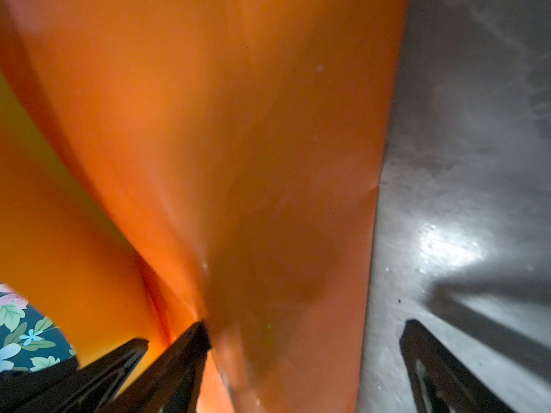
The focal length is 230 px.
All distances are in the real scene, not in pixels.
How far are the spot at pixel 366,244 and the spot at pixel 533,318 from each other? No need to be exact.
6cm

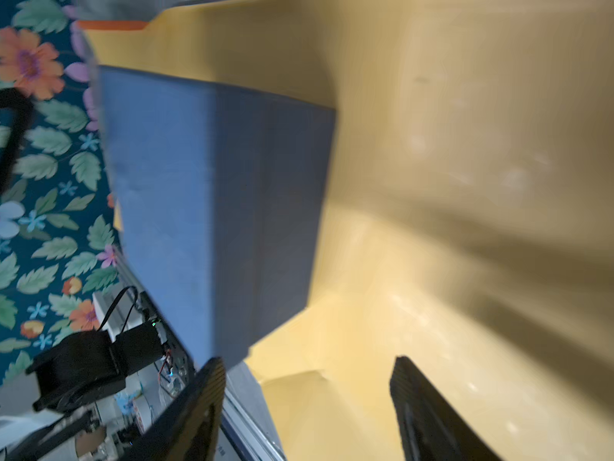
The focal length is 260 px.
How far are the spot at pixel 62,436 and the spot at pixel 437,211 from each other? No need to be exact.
52cm

